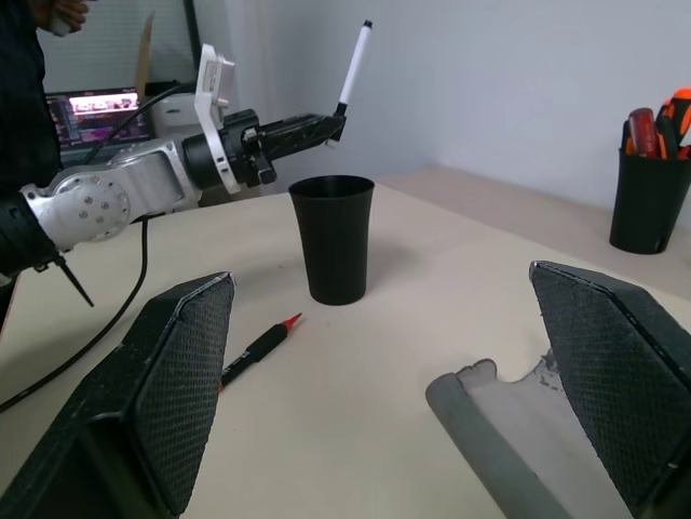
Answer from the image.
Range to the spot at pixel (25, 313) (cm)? 43.7 centimeters.
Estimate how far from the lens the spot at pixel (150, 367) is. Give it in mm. 62 millimeters.
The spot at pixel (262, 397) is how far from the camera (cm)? 31.4 centimeters.
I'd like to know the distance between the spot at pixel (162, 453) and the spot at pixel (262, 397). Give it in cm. 26.1 centimeters.
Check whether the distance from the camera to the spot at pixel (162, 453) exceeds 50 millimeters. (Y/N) Y.
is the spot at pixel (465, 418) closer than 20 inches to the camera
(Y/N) Y.
